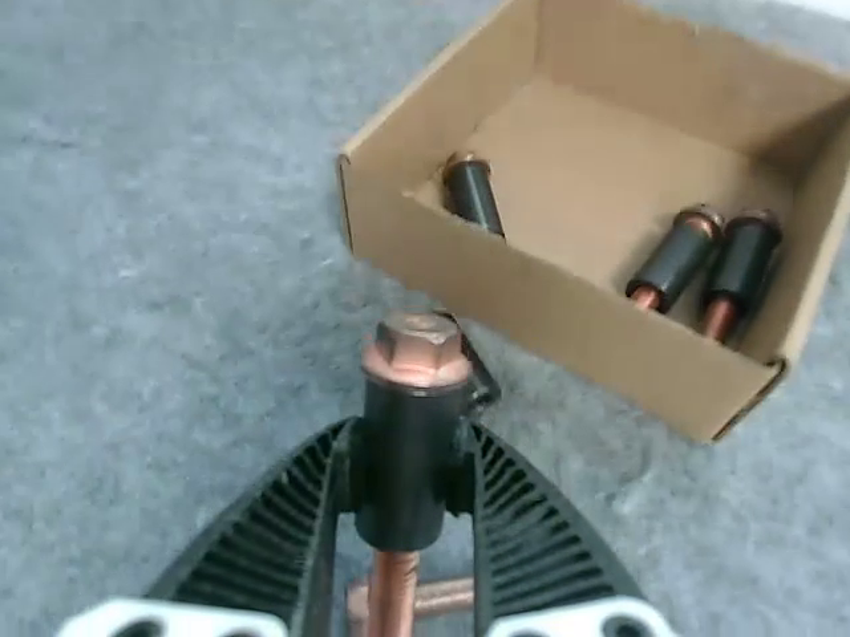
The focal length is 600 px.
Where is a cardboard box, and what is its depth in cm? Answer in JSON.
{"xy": [558, 320], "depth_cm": 19.3}
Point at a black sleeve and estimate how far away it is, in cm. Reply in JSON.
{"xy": [400, 465], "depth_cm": 11.0}
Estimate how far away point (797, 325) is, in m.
0.16
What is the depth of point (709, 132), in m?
0.28
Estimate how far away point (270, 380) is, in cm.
20.7
